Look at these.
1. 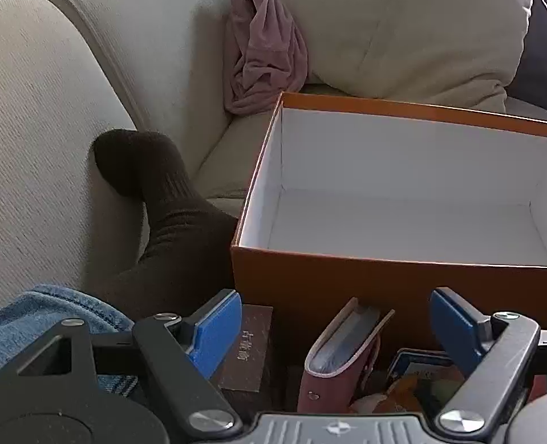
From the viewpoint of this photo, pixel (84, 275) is 34 centimeters away.
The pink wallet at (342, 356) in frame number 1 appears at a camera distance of 21 centimeters.
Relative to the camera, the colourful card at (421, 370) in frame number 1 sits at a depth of 24 centimeters.
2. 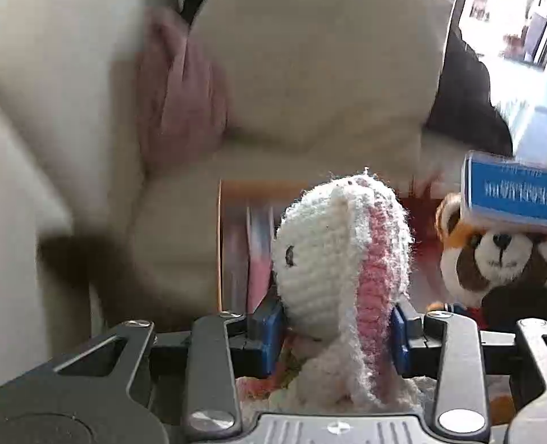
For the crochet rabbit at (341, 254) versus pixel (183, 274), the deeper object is pixel (183, 274).
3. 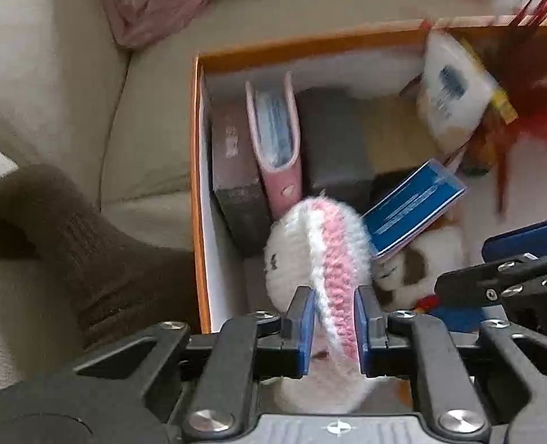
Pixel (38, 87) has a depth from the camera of 29 centimeters.
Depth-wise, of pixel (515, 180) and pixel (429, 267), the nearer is pixel (429, 267).
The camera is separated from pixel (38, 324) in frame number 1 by 23 centimeters.
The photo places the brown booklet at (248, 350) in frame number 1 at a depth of 23 centimeters.
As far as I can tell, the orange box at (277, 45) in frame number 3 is 22 centimeters from the camera.
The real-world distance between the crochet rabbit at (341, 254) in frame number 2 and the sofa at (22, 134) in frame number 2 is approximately 35 centimeters.
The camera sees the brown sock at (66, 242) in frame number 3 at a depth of 23 centimeters.
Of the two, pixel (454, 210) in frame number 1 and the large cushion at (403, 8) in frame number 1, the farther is the large cushion at (403, 8) in frame number 1.
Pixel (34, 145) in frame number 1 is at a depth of 31 centimeters.
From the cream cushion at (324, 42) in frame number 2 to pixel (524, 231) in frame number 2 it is 52 centimeters.
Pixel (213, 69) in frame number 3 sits 22 centimeters from the camera.
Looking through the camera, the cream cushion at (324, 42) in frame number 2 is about 59 centimeters away.
